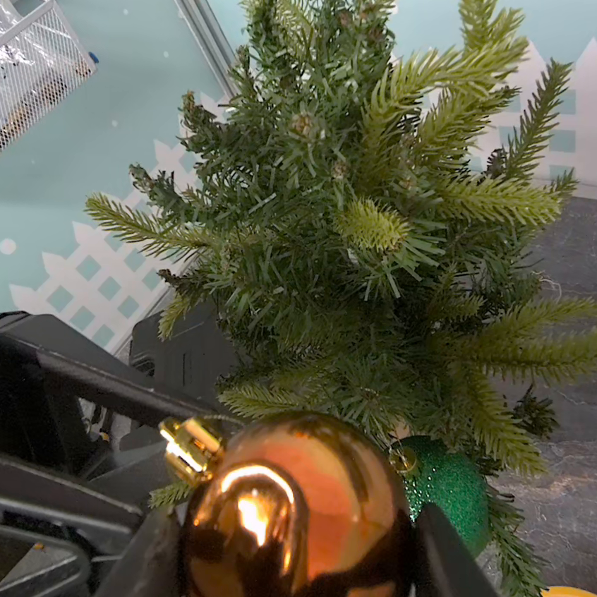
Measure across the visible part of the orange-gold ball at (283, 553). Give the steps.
Physical size ≈ 3.7 cm
Endpoints: (182, 553), (408, 555)
Size in the image = √((408 − 182)² + (555 − 553)²) = 226 px
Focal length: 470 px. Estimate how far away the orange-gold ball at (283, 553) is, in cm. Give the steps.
Depth = focal length × physical size / size in the image = 470 × 3.7 / 226 = 7.7 cm
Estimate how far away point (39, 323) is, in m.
0.170
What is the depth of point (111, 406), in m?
0.152
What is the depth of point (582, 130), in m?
0.542
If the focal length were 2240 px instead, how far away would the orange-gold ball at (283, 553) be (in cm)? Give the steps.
Depth = focal length × physical size / size in the image = 2240 × 3.7 / 226 = 36.7 cm
